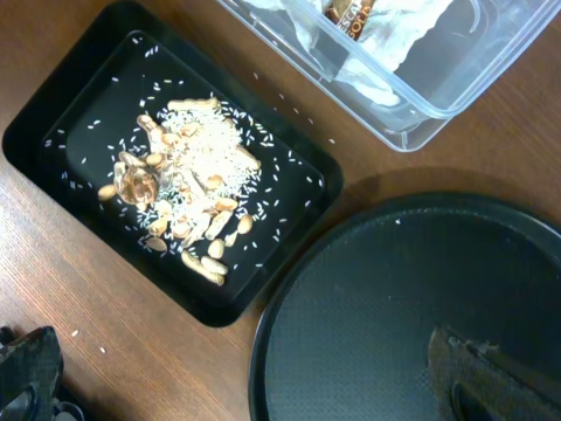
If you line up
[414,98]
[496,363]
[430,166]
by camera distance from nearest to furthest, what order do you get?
[496,363]
[414,98]
[430,166]

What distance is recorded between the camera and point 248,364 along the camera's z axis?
0.373 meters

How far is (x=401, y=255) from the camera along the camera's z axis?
382mm

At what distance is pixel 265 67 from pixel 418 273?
25.4 cm

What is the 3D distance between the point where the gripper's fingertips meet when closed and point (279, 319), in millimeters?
287

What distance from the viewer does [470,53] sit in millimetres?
389

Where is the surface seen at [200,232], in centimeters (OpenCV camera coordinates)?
(-7.9, 2.1, 36.8)

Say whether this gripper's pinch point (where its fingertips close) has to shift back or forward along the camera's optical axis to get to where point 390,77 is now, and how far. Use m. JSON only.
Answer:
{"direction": "forward", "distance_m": 0.187}

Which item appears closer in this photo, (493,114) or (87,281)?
(87,281)

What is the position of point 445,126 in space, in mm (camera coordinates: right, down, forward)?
(163, -83, 392)

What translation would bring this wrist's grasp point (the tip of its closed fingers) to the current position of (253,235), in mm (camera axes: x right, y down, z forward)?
(-19, -9, 279)

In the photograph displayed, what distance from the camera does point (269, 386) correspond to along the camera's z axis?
371 millimetres

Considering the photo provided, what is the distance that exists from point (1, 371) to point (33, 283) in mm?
353

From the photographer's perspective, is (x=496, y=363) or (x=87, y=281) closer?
(x=496, y=363)

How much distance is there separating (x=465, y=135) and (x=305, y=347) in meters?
0.264

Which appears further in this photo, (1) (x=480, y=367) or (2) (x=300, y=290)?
(2) (x=300, y=290)

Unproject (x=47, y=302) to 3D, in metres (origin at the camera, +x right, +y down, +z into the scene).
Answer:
(-0.234, 0.092, 0.360)

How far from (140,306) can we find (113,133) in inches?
6.87

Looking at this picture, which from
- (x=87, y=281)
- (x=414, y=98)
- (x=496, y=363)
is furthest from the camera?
(x=87, y=281)

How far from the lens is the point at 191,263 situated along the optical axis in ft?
1.204

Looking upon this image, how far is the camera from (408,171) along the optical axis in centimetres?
38.8

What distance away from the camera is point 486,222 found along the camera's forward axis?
15.27 inches

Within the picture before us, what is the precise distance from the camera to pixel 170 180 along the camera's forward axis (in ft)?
1.204

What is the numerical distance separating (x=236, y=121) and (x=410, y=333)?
0.270 m

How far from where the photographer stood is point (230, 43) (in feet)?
1.240

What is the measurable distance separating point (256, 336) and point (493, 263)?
243 millimetres

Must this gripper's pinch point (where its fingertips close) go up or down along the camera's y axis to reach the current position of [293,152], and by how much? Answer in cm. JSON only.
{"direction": "up", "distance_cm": 9.1}
